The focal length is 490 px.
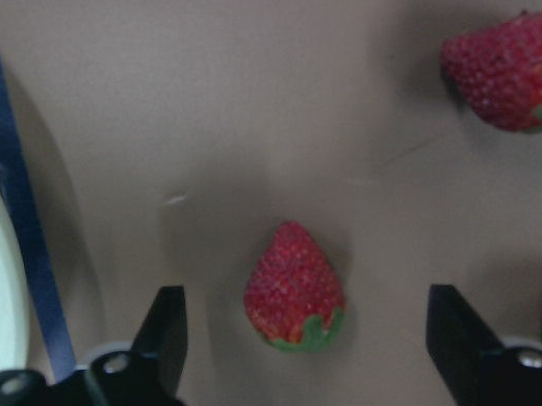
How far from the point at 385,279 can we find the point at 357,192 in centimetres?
3.4

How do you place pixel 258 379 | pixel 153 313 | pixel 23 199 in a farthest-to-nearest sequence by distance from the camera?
pixel 258 379 → pixel 23 199 → pixel 153 313

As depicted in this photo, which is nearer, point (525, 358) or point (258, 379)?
point (525, 358)

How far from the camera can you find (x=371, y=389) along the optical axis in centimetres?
18.6

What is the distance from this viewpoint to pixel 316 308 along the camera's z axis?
0.468 ft

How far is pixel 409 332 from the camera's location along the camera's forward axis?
0.176 meters

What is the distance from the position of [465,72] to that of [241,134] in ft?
0.212

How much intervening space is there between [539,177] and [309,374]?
105mm

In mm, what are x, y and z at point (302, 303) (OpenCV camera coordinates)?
(9, 29, 142)

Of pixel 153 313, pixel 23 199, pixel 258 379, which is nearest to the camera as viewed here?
pixel 153 313

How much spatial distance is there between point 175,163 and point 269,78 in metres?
0.039

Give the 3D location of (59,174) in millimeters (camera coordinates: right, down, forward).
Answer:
(-66, -9, 152)

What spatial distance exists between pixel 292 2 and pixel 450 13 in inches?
1.74

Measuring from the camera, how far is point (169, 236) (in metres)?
0.161

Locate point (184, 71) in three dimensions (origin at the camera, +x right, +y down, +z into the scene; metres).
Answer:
(-0.025, -0.038, 0.140)

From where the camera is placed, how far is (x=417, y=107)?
144 millimetres

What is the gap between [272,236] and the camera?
0.161 m

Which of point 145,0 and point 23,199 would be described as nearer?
point 145,0

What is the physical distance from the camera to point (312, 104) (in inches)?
5.67

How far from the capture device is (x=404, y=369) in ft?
0.597

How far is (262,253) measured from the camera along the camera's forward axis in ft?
0.536

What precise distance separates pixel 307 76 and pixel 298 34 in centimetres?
1.2
